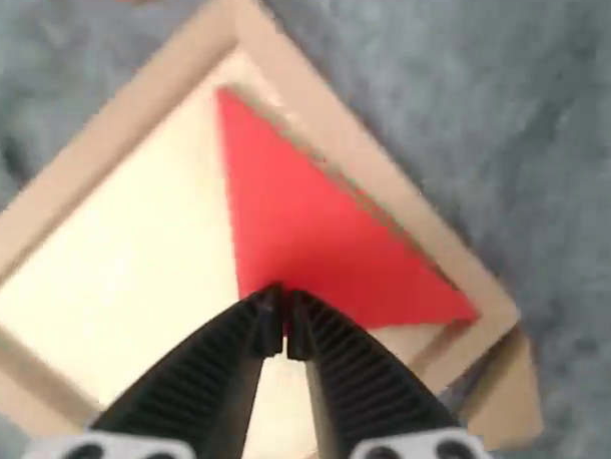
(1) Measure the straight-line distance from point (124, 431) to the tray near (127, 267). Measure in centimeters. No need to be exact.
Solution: 6 centimeters
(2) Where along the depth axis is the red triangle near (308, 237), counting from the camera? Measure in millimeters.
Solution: 128 millimeters
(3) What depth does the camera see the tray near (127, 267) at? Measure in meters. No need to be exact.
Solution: 0.13 meters
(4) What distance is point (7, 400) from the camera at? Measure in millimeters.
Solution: 127 millimeters
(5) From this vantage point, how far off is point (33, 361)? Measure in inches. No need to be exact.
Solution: 5 inches
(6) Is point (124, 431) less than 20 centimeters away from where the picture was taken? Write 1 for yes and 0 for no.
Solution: 1
